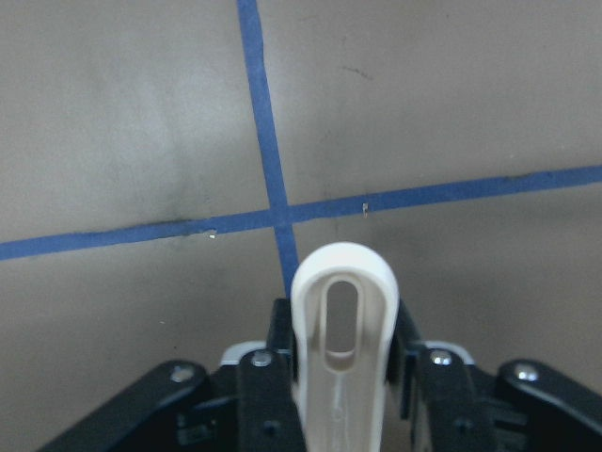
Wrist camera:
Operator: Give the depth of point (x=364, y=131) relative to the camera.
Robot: Looks like 8.9 in.
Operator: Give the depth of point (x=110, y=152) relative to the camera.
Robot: Looks like 9.1 in.
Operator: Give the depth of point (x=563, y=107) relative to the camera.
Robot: Looks like 8.7 in.
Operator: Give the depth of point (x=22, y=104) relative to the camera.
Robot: Looks like 9.1 in.
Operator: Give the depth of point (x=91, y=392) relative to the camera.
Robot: Looks like 9.9 in.
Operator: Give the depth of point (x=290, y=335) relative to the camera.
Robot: Looks like 5.0 in.
